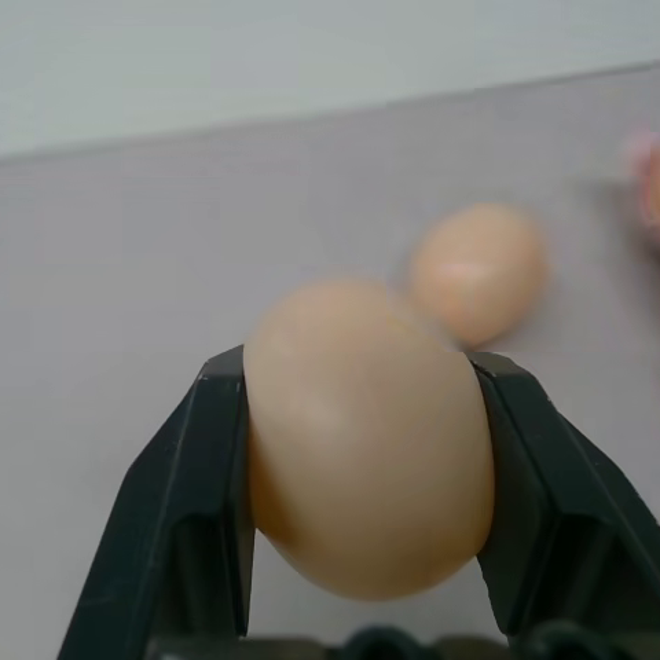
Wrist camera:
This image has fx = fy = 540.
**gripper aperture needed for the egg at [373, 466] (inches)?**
My estimate is 1.3 inches.

